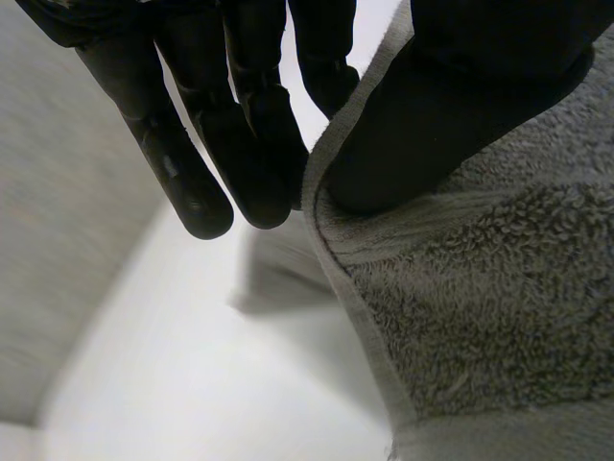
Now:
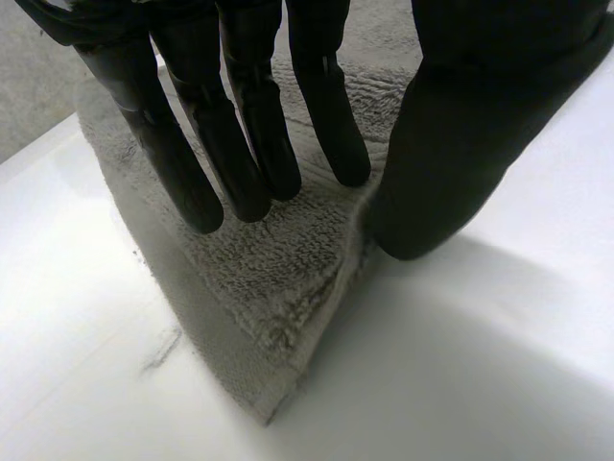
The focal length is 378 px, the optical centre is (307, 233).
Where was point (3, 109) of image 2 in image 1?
[91, 248]
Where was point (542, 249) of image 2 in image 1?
out of view
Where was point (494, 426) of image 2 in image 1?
out of view
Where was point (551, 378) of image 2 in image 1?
out of view
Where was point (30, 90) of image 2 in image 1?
[106, 222]
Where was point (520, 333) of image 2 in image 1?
out of view
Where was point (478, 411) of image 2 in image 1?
out of view
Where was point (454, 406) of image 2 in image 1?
out of view
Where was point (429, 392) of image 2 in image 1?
out of view
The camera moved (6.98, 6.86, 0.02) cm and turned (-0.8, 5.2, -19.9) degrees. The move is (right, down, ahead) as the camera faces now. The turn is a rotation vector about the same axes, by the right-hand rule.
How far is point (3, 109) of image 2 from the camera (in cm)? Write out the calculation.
Match in image 1: (91, 248)
Lens distortion: small
Corrected for the turn = (91, 248) rotated by (0.8, -5.2, 19.9) degrees = (53, 159)
Disparity in x = 53 − 3 = 50 px
Pixels from centre = 53 − 307 = -254 px
Depth = (focal length × move right − pixels from centre × move ahead) ÷ disparity = (378 × 6.98 − (-254) × 0.02) ÷ 50 = (2638.44 − (-5.08)) ÷ 50 = 2643.52 ÷ 50 = 52.9 cm
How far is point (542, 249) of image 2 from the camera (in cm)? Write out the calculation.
Match in image 1: out of view, so can't triangulate
Estimated depth ≈ 18.5 cm
